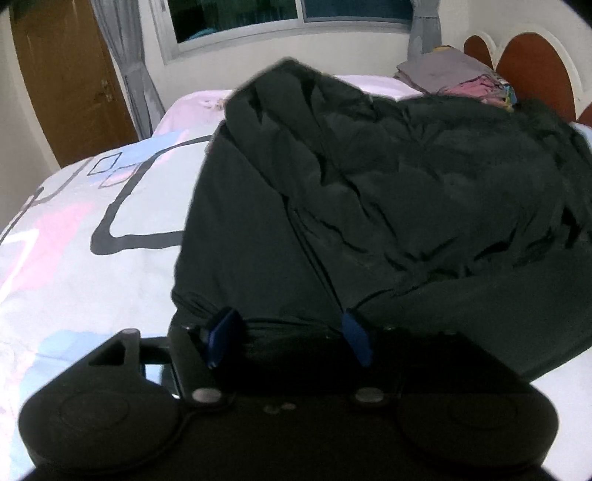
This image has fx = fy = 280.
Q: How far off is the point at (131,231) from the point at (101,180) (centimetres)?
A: 21.0
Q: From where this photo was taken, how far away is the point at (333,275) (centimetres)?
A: 15.7
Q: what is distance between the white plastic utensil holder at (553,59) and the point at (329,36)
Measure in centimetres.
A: no white plastic utensil holder in view
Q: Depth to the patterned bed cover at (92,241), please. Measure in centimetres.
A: 27.1
